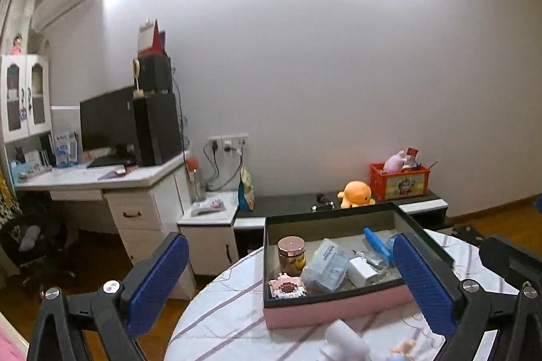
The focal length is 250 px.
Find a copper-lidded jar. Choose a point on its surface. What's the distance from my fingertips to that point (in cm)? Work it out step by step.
Where the fingertips would meet: pixel (288, 226), depth ≈ 13.1 cm
Copper-lidded jar: pixel (291, 248), depth ≈ 37.5 cm
Forward = object depth − fingertip depth = 37.5 − 13.1 = 24.4 cm
Right of the fingertips ≈ 0.4 cm
Down from the fingertips ≈ 10.1 cm
Straight-line distance = √(forward² + right² + down²) = √(24.4² + 0.4² + 10.1²) = 26.4 cm
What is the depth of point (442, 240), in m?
0.41
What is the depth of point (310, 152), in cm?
145.8
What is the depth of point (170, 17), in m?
1.23
